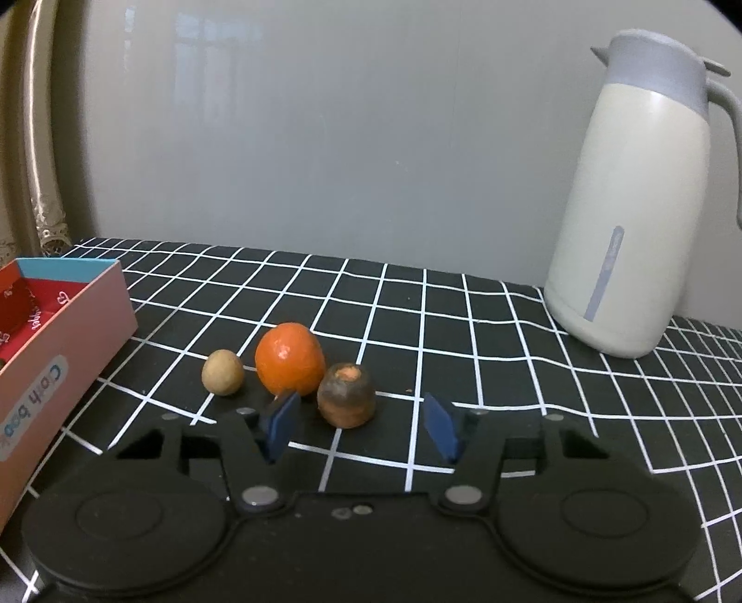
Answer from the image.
With the camera turned upside down around its lens axis, which side of the brown fruit @ [347, 394] would the jug be on, right or left?
A) left
B) right
A)
If the brown fruit @ [347, 394] stays put and the jug is nudged so they touch, which way is the jug nudged, right or left, as the camera sees it?
A) left
B) right
A)
Does a band rising from the image's bottom edge touch the brown fruit @ [347, 394] before it touches the jug?
A) yes
B) no
A)
Rotating the picture 90 degrees counterclockwise, which would sit farther left, the brown fruit @ [347, 394] or the jug?
A) the brown fruit
B) the jug
B)
